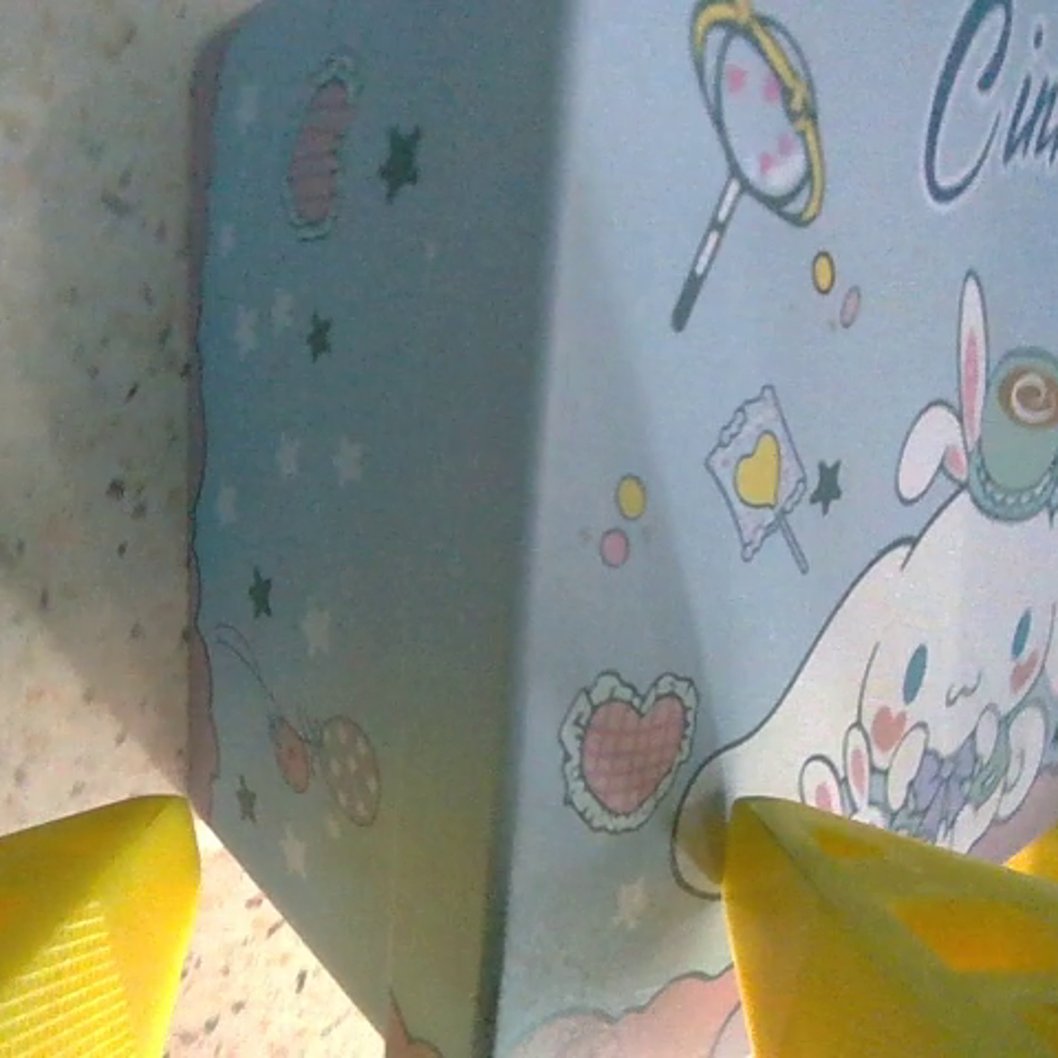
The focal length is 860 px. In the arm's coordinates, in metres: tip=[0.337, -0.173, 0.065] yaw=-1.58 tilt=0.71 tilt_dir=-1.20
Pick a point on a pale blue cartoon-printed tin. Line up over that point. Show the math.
Pale blue cartoon-printed tin: pixel (671, 391)
Going straight down, the gripper lands at: (454, 843)
Gap right in the image ≈ 0.005 m
Gap up in the image ≈ 0.049 m
Image right, in the arm's axes = (cos(yaw), sin(yaw)) = (cos(-1.58), sin(-1.58)) = (-0.009, -1.000)
Image up, in the arm's axes = (-sin(yaw), cos(yaw)) = (1.000, -0.009)
Move = gap right · image right + gap up · image up = 0.005 · (-0.009, -1.000) + 0.049 · (1.000, -0.009) = (0.049, -0.005) m
Goal = tip + move = (0.337, -0.173) + (0.049, -0.005) = (0.386, -0.178) m
Length of the move = √(0.049² + (-0.005)²) = 0.049 m
Already lined up (within 0.02 m)? 0.049 ≥ 0.02, so no
